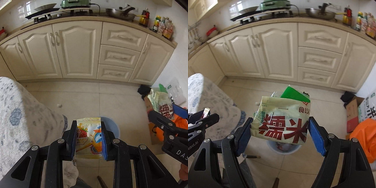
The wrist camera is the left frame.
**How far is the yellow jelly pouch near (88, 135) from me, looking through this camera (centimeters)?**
The depth is 10.0 centimeters.

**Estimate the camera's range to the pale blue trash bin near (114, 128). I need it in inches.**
Roughly 24.4 inches from the viewpoint.

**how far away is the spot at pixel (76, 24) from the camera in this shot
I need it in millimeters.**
Close to 527 millimeters.

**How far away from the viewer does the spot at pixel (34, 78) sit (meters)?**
It's 1.004 meters away.

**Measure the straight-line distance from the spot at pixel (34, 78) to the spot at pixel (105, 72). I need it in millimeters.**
Best guess: 909 millimeters.

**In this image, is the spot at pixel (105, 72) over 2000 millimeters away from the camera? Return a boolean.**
false

